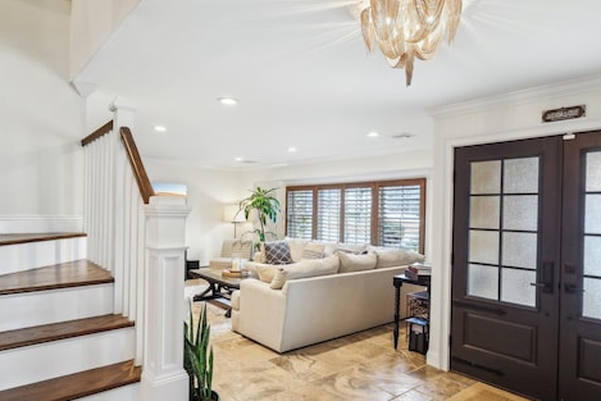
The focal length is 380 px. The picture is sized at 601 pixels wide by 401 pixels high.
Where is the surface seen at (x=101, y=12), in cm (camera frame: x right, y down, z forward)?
(-115, -109, 227)

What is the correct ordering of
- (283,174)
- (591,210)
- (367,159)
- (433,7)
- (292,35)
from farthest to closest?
(283,174) > (367,159) > (591,210) > (292,35) > (433,7)

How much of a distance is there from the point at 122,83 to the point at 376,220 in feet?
15.1

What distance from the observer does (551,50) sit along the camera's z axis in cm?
222

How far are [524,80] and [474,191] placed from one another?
3.09 ft

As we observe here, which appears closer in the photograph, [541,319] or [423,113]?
[541,319]

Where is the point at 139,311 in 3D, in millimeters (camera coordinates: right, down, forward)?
(-810, 562, 1909)

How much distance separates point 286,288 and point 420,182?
323 cm

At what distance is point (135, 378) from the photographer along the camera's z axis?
1.77 m

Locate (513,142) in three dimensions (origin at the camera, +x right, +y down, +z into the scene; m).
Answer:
(1.68, -0.45, 3.03)

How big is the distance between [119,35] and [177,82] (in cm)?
79

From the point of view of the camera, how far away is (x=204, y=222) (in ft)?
26.8

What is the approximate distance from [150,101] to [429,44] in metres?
2.58

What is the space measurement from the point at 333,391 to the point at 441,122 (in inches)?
97.0

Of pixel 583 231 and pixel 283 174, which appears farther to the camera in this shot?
pixel 283 174

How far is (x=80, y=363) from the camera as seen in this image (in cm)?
184

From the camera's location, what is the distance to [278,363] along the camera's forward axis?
346 cm

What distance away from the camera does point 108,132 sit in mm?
2271

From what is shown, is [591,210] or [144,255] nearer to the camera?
[144,255]

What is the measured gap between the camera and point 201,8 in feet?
5.94

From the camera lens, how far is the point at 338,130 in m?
4.51

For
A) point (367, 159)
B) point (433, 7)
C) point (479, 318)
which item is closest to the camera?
point (433, 7)

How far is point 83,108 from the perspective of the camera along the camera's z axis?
3.21 m
